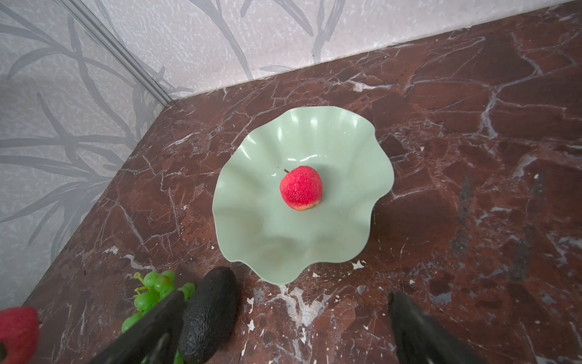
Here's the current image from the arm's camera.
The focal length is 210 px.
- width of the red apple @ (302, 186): 5.3 centimetres
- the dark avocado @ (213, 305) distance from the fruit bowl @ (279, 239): 10.4 centimetres
